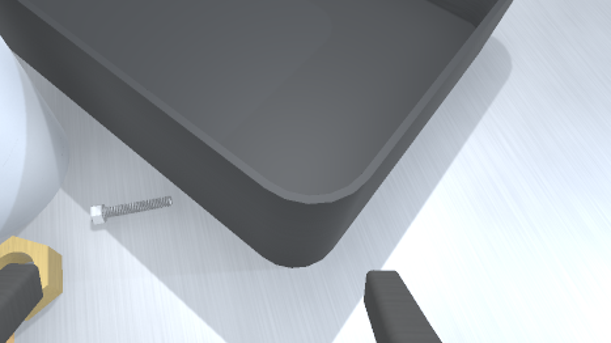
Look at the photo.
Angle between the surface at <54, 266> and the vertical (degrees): 1
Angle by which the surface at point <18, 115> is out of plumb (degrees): 1
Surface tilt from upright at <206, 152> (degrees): 1
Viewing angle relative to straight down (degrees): 28
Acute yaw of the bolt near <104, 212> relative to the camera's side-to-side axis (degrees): 14
